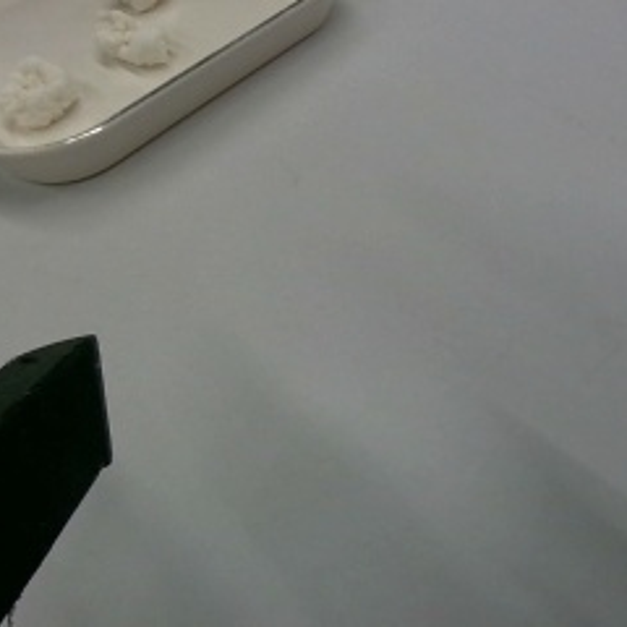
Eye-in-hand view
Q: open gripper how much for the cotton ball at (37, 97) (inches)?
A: Probably around 0.8 in.
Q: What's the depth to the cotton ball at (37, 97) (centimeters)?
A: About 17.2 cm from the camera.
